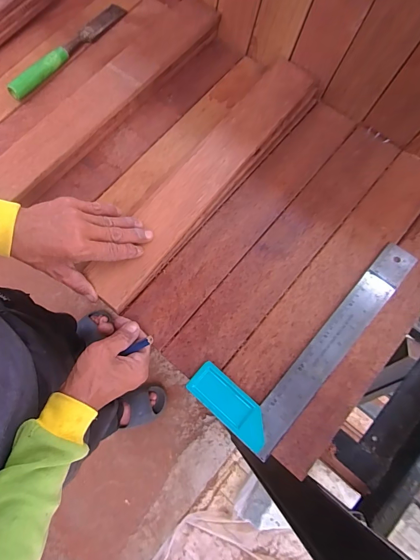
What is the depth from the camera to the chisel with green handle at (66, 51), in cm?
51.0
